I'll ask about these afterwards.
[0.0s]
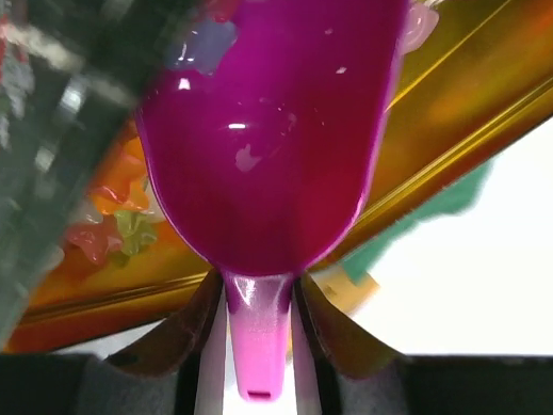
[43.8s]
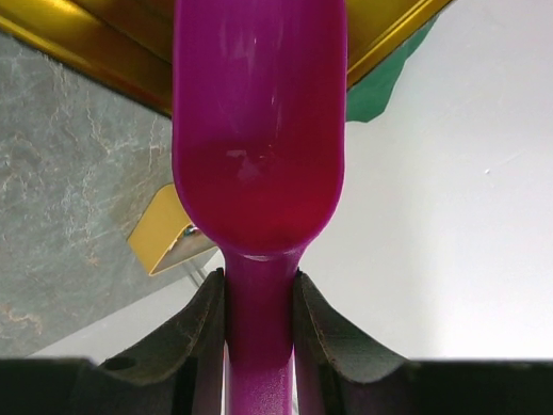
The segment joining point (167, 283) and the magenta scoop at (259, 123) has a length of 0.757 m.
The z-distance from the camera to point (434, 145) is 0.557 m.
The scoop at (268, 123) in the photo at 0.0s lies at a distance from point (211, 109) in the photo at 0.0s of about 0.016 m.
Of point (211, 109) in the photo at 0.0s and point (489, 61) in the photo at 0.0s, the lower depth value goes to point (211, 109) in the photo at 0.0s.
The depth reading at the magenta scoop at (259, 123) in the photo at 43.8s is 0.113 m.
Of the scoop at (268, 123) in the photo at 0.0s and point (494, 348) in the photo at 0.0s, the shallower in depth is the scoop at (268, 123) in the photo at 0.0s.
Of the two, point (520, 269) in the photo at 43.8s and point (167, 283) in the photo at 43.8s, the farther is point (167, 283) in the photo at 43.8s.
